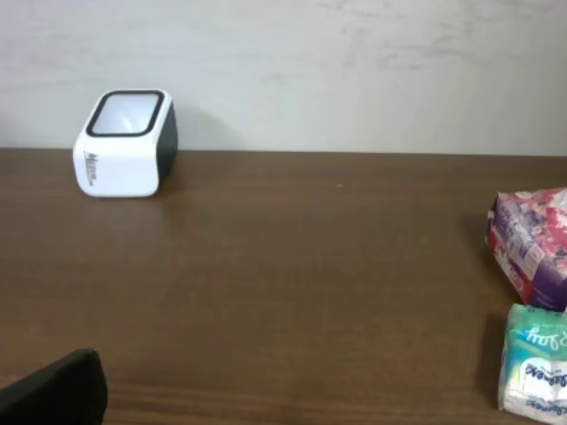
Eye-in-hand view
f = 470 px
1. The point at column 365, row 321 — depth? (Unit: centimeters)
34.6 centimeters.
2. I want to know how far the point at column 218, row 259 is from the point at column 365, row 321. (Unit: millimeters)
148 millimeters.
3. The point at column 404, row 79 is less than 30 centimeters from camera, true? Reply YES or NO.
NO.
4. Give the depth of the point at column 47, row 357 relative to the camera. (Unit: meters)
0.338 meters.
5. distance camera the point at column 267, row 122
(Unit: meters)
0.613 meters.
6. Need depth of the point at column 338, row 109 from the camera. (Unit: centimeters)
59.0 centimeters.
